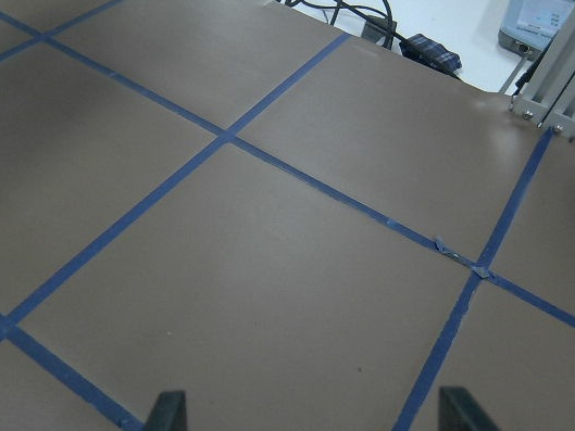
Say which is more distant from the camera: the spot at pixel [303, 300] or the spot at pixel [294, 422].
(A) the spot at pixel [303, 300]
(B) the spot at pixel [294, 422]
A
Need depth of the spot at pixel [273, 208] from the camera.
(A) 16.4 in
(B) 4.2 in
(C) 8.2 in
A
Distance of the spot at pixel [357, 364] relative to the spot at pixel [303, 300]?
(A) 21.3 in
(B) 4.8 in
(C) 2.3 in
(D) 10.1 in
C
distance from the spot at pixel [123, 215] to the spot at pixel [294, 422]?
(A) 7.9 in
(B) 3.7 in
A
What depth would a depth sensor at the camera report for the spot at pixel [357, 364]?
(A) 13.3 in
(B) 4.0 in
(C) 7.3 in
A
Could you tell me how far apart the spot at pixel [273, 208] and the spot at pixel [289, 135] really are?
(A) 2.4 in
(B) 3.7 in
B
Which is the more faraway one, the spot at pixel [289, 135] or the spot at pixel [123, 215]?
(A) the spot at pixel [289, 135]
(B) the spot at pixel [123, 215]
A
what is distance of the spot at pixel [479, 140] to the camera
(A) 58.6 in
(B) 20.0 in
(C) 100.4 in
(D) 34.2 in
B
